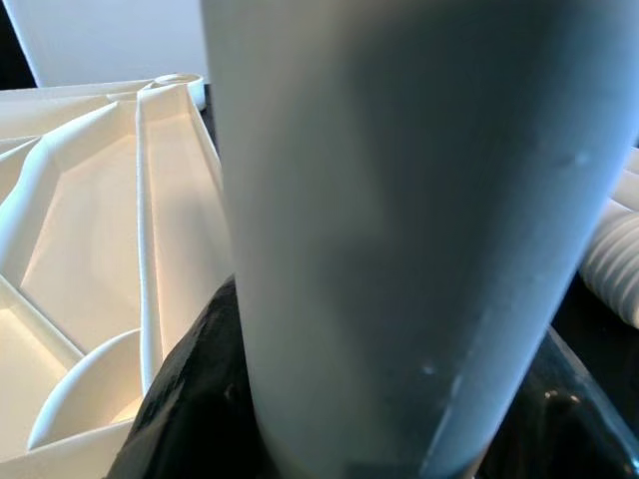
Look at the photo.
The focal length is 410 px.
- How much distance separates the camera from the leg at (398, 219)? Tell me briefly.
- Measured from the camera, the leg at (398, 219) is 4.9 centimeters away.
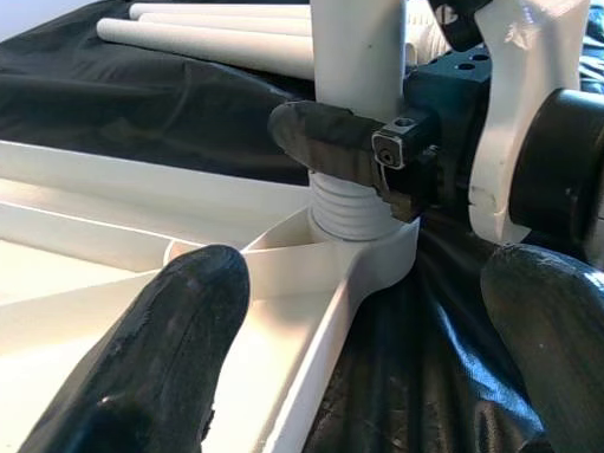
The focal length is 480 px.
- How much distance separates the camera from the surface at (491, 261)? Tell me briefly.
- Measured from the camera, the surface at (491, 261) is 9.6 centimeters away.
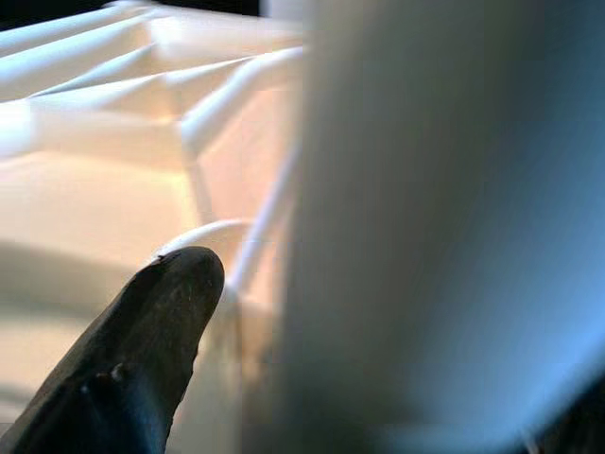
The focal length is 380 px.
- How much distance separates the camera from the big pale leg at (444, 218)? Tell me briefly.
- Measured from the camera, the big pale leg at (444, 218) is 6.0 centimeters away.
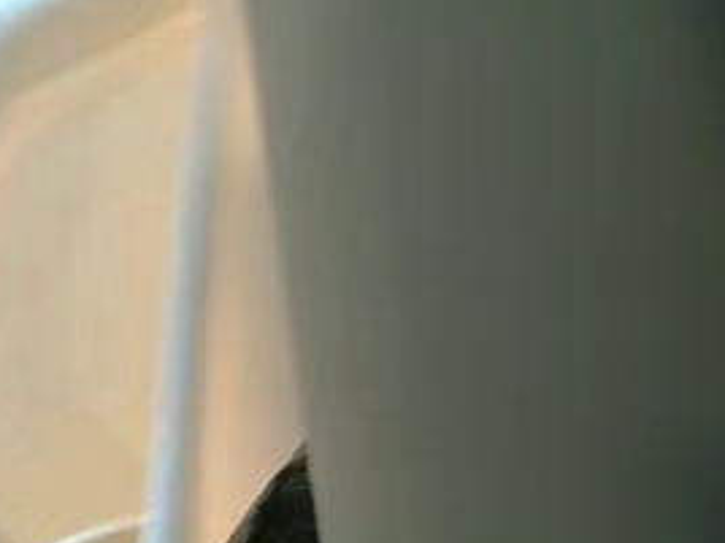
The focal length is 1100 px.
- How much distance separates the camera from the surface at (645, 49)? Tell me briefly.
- Measured from the camera, the surface at (645, 49) is 4.3 centimeters away.
